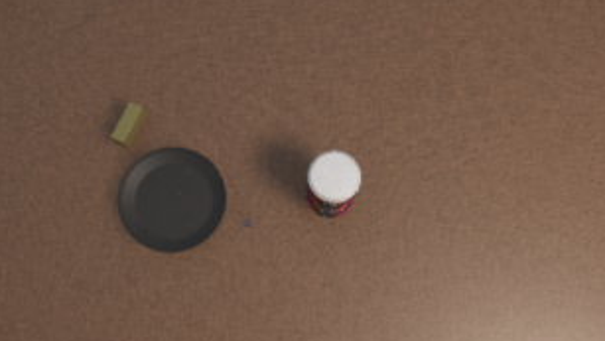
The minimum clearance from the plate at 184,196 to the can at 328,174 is 11.1 cm.
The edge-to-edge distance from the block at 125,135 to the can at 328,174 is 25.5 cm.
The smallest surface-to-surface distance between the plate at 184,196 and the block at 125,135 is 2.6 cm.
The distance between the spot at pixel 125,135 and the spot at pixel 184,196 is 11.7 cm.
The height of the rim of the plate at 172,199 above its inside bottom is 1.2 cm.
